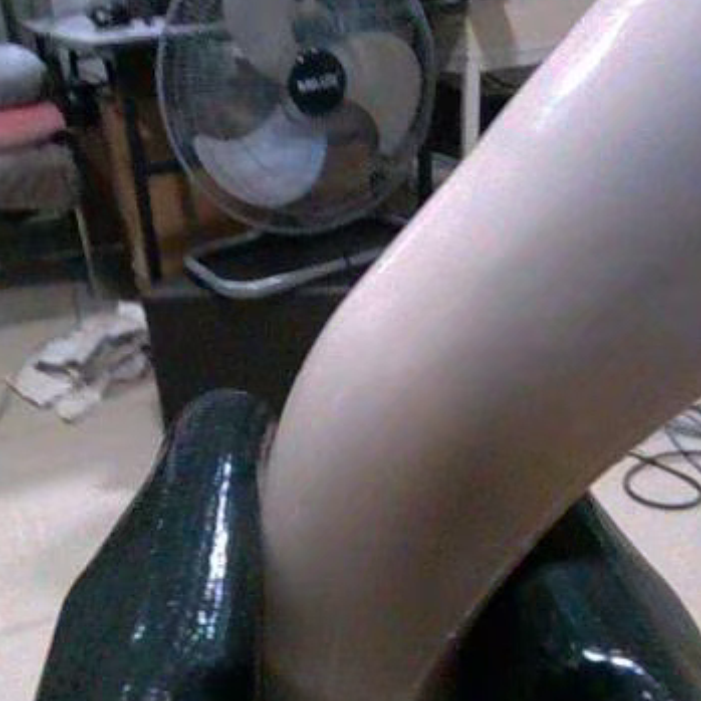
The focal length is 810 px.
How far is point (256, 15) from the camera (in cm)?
111.6
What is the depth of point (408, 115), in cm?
123.5
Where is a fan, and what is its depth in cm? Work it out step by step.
Location: (294, 47)
Opposite edges: (165, 124), (433, 79)
Size in pixels = √((433 − 165)² + (124 − 79)²) = 272 px
Actual size ≈ 41.5 cm
Depth = focal length × actual size ÷ size in pixels = 810 × 41.5 ÷ 272 = 123.6 cm
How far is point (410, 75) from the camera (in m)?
1.212
